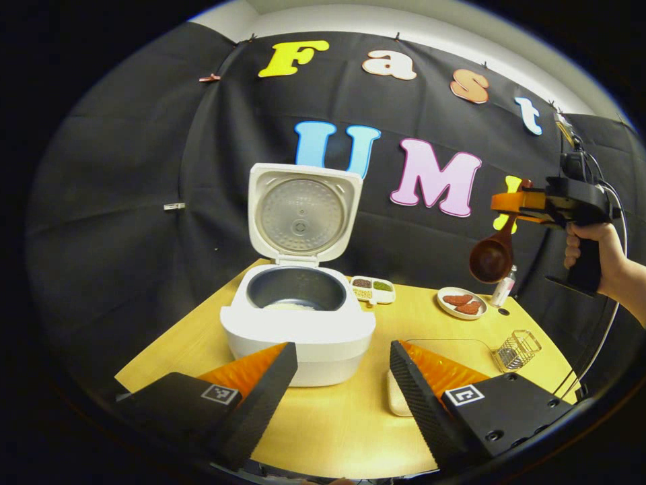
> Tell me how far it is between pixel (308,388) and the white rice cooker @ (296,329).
195 millimetres.
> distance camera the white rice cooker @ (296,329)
267 millimetres.
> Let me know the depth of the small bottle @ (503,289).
592 millimetres.
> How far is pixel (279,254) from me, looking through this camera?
533 millimetres.
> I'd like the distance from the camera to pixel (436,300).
694 millimetres.
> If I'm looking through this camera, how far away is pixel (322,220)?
509 millimetres.
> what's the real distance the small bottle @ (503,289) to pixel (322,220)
746 millimetres.
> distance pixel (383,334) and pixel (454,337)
223 millimetres.
